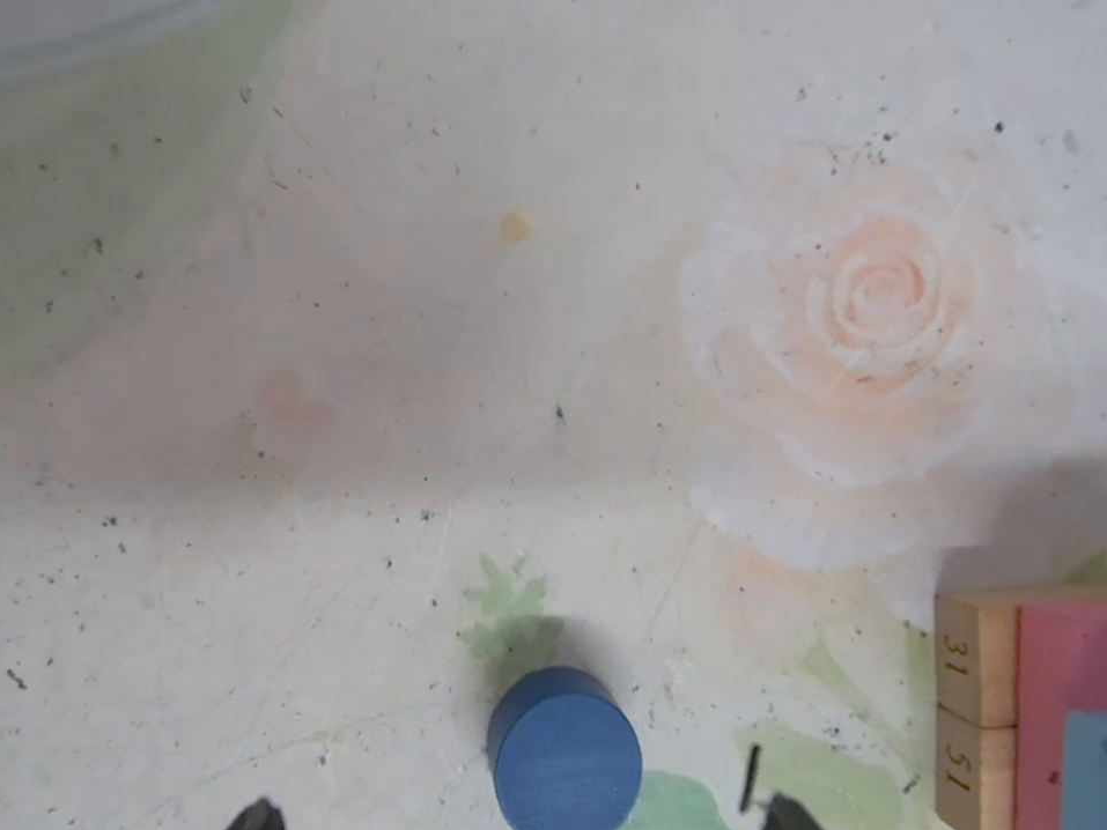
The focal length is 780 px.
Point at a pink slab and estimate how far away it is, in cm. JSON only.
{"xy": [1098, 701], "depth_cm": 15.7}
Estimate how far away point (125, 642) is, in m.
0.16
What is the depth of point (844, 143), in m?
0.18
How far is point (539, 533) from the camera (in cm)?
16.9
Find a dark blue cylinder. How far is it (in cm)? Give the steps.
Position in the image: (565, 756)
Edges: (492, 772), (640, 744)
Span in the image = √((640 - 492)² + (772 - 744)²) = 151 px
Actual span ≈ 3.0 cm
Depth = focal length · actual span / span in the image = 780 · 3.0 / 151 = 15.5 cm
